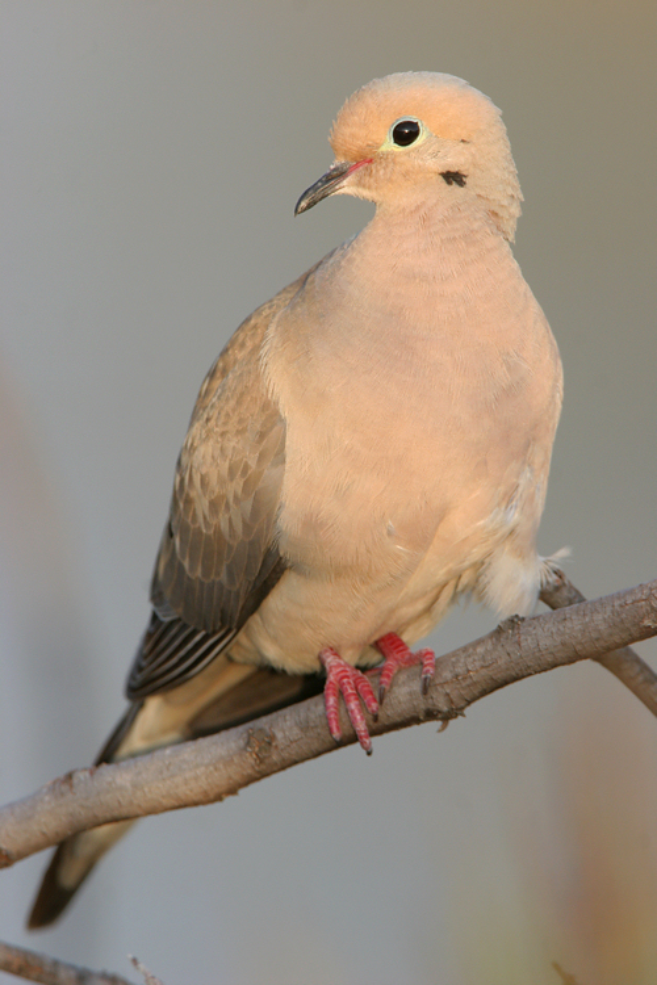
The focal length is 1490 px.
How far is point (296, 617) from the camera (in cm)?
34.2
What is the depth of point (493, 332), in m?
0.306
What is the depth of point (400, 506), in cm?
31.1
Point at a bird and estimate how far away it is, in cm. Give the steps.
Position in the image: (351, 447)
Endpoints: (36, 926), (496, 112)
Size in pixels = sqrt((496 - 36)^2 + (926 - 112)^2) = 935 px
Actual size ≈ 20.0 cm
Depth = focal length * actual size / size in pixels = 1490 * 20.0 / 935 = 31.9 cm
